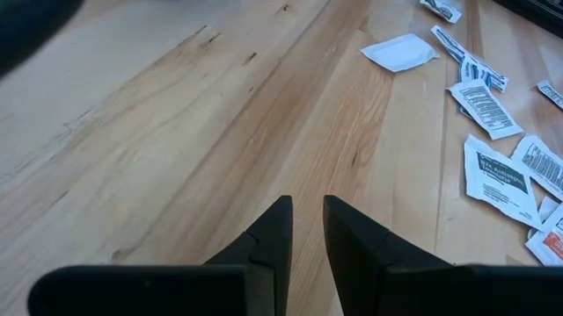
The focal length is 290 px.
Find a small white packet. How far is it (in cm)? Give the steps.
Location: (471, 93)
Endpoints: (463, 82), (506, 136)
Size in the image = √((506 − 463)² + (136 − 82)²) = 69 px
True size ≈ 5.8 cm
Depth = focal length × true size ÷ size in the image = 290 × 5.8 ÷ 69 = 24.4 cm
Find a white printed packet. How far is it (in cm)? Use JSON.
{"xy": [497, 176], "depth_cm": 19.1}
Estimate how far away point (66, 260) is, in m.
0.096
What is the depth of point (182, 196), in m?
0.121
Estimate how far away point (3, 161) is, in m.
0.107
